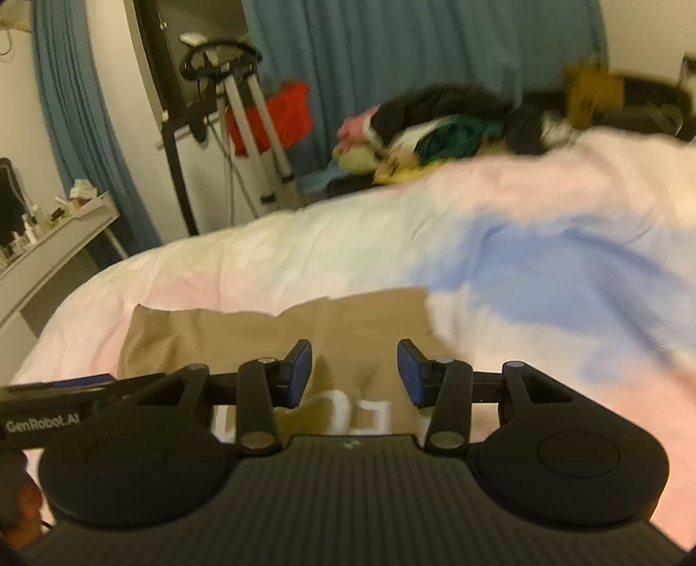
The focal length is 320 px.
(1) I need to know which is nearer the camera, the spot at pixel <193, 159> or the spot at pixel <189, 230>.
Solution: Should be the spot at pixel <189, 230>.
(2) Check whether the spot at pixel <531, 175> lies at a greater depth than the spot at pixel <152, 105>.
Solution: no
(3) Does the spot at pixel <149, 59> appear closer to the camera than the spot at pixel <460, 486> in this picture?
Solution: no
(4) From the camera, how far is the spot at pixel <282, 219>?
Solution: About 47.6 cm.
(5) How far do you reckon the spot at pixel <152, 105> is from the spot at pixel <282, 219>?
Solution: Estimated: 153.9 cm.
